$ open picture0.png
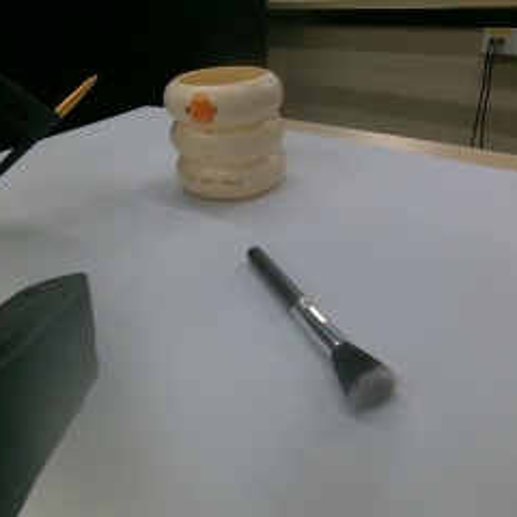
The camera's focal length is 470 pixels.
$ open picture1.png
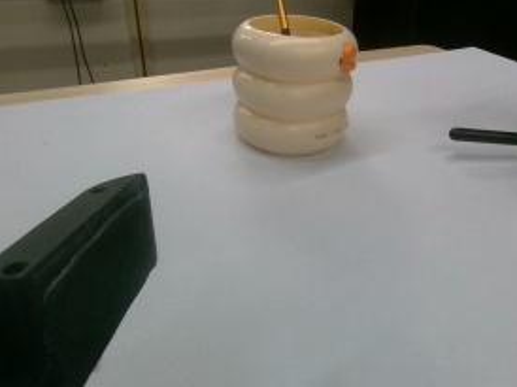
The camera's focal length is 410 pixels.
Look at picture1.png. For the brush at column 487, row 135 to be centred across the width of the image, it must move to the left.
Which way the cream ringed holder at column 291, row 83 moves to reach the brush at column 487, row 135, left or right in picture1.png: right.
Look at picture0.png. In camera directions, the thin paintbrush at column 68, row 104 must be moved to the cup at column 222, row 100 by 11.6 centimeters right, 0.6 centimeters up and 1.1 centimeters forward.
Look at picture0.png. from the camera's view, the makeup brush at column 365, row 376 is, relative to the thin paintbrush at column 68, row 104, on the right.
